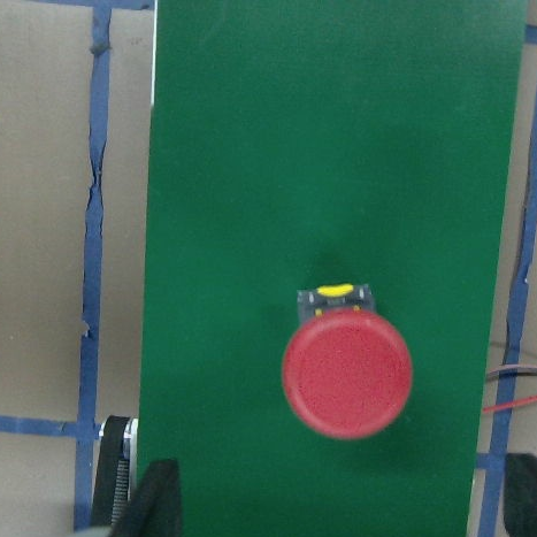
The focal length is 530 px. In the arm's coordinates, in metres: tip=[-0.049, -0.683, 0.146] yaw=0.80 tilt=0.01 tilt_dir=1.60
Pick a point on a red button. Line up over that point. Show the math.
Red button: at (346, 370)
Where the gripper would land: (326, 399)
Offset right in the picture ~ 0.003 m
Offset up in the picture ~ 0.028 m
Picture right, in the arm's axes = (cos(yaw), sin(yaw)) = (cos(0.80), sin(0.80)) = (0.697, 0.717)
Picture up, in the arm's axes = (-sin(yaw), cos(yaw)) = (-0.717, 0.697)
Move = offset right * picture right + offset up * picture up = 0.003 * (0.697, 0.717) + 0.028 * (-0.717, 0.697) = (-0.018, 0.022) m
New position = tip + move = (-0.049, -0.683) + (-0.018, 0.022) = (-0.067, -0.661) m
Length of the move = sqrt((-0.018)**2 + 0.022**2) = 0.028 m
Already lined up (within 0.02 m)? 0.028 >= 0.02, so no
